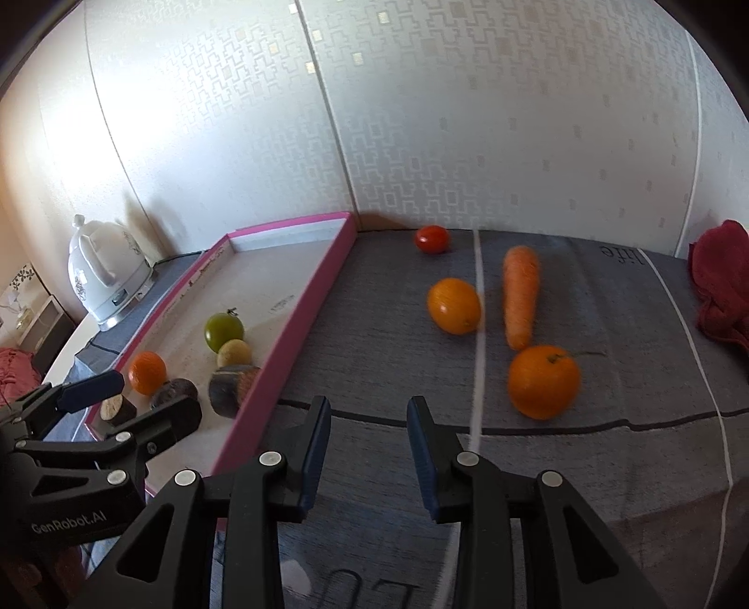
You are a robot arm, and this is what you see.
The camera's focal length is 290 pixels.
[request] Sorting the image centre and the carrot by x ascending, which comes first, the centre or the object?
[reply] the centre
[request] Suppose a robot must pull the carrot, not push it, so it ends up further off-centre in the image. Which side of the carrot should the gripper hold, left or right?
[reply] right
